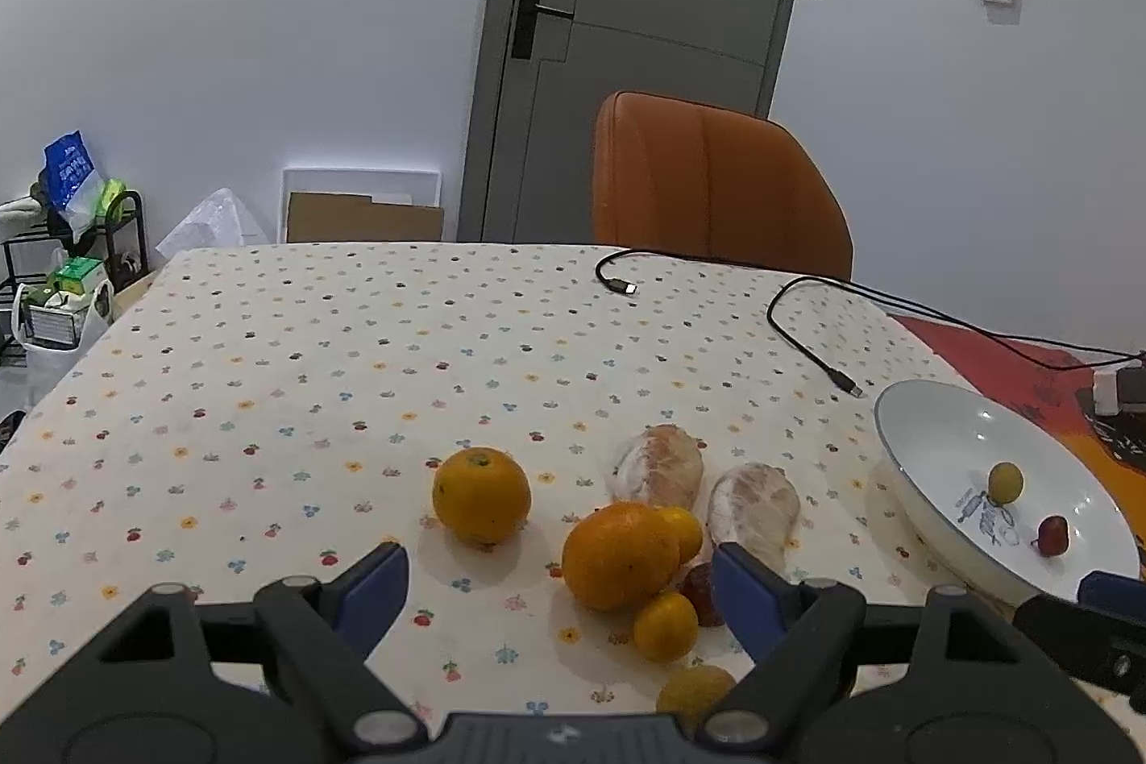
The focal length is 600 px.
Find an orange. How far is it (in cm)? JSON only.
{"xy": [481, 488], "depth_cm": 22.5}
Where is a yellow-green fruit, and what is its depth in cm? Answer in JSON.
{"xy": [1005, 484], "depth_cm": 29.9}
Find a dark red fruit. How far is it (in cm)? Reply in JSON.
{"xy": [1054, 532], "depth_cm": 26.1}
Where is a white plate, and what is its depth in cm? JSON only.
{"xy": [942, 437], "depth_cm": 34.4}
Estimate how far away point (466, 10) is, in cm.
134.2
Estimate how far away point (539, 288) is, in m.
0.466
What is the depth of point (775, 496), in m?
0.272
